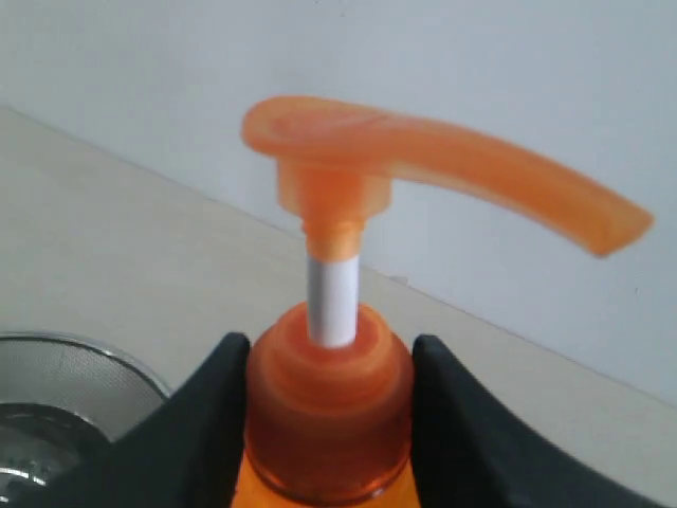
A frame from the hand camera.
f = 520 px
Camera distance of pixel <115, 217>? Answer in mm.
605 mm.

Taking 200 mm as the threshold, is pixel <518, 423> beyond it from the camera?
No.

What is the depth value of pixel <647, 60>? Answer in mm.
381 mm.

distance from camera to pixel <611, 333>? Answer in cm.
50.5 cm.

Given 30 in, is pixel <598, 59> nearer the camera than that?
Yes.

